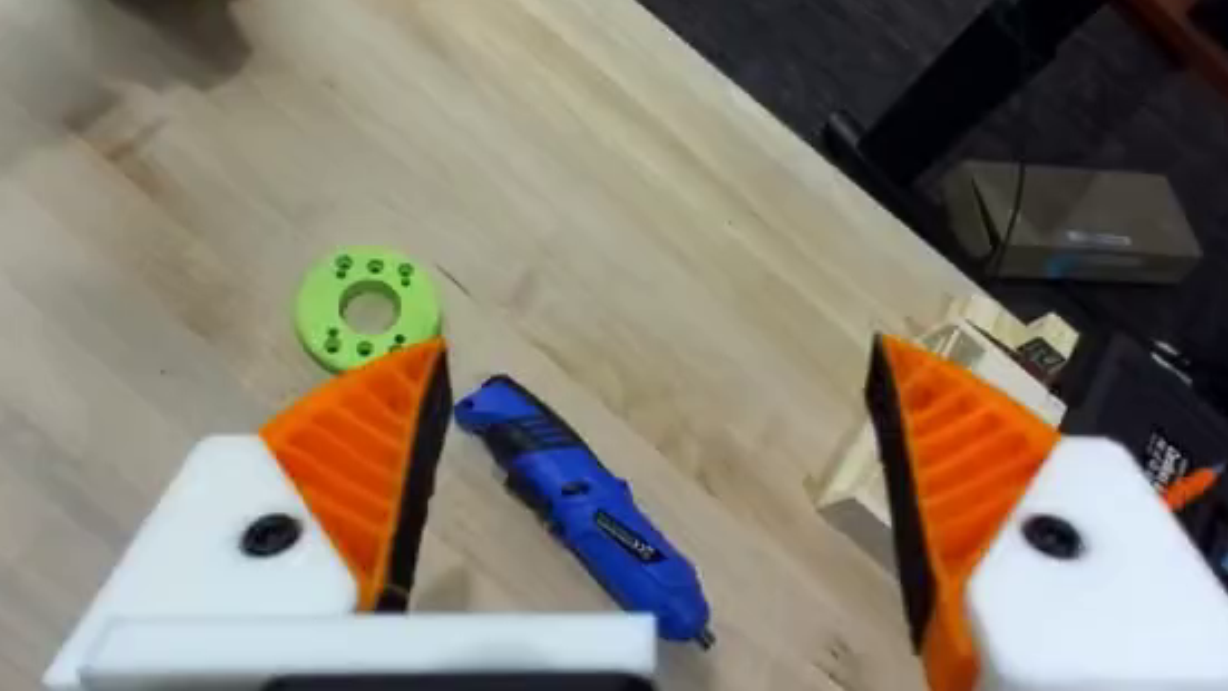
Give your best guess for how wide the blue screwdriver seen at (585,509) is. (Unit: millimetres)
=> 54 millimetres
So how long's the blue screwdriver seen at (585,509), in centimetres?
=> 21.8 centimetres
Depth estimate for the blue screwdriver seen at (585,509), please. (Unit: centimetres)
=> 49.4 centimetres
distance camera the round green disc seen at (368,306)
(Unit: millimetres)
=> 539 millimetres
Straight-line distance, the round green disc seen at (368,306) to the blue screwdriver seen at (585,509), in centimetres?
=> 19.6 centimetres
